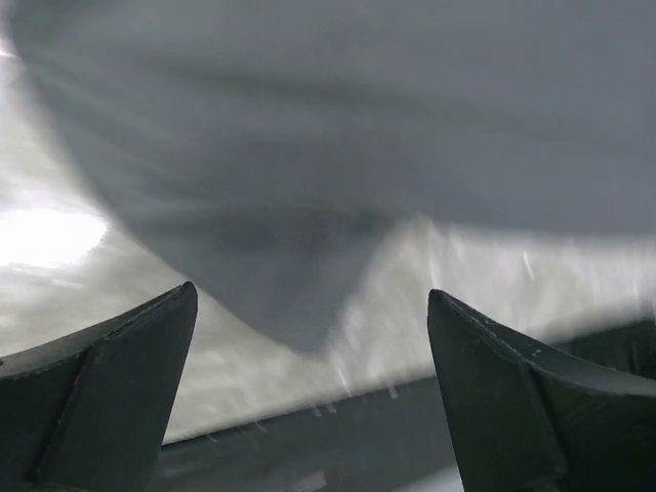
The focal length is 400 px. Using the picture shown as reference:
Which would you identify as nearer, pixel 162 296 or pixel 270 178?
pixel 162 296

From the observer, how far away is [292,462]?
0.975 ft

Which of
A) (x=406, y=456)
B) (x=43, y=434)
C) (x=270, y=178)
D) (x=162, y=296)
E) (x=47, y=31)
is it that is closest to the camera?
(x=43, y=434)

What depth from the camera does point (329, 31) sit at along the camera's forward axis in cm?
21.7

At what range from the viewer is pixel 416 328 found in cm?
30.3

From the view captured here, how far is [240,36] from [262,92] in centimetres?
2.9

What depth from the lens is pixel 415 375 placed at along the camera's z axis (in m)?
0.319

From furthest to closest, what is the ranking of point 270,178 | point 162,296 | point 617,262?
point 617,262 → point 270,178 → point 162,296

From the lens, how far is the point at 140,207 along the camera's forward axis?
21.1 cm

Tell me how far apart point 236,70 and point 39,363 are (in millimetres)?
174

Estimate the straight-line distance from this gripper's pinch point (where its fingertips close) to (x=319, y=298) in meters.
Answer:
0.117

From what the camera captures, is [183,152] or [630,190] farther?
[630,190]

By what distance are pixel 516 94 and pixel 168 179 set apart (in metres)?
0.231

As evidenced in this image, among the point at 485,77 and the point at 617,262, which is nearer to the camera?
the point at 485,77

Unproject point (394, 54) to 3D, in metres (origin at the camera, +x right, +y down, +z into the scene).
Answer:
(0.040, -0.113, 0.233)

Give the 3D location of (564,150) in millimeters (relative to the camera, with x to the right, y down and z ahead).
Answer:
(180, -75, 301)

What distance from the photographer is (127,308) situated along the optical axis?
0.736ft

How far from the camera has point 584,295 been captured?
14.29 inches

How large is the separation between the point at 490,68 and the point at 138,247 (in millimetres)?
242

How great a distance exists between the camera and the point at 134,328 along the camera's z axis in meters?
0.102

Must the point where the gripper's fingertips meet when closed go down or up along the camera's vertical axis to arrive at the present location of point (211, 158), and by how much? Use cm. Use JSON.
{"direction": "up", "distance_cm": 6.6}

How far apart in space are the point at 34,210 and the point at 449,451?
1.186 feet

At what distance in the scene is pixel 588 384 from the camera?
0.064 m

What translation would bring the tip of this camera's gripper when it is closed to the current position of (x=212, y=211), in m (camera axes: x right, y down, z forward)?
(-0.058, -0.038, 0.075)

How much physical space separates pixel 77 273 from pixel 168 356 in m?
0.121

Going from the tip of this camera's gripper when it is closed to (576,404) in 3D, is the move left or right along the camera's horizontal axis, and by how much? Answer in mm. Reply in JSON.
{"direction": "right", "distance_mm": 44}

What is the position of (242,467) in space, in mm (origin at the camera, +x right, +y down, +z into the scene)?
(-60, 156, 282)
